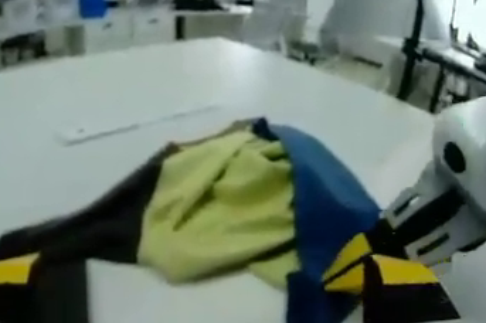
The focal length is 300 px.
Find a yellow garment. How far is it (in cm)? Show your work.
Position in the image: (217, 213)
Opposite edges: (148, 204), (293, 210)
Size in the image = sqrt((293 - 148)**2 + (210 - 204)**2) = 145 px
Real size ~ 14.8 cm
Distance from the camera = focal length * real size / size in the image = 300 * 14.8 / 145 = 30.6 cm
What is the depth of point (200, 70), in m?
0.800
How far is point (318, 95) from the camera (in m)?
0.661
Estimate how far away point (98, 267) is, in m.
0.245
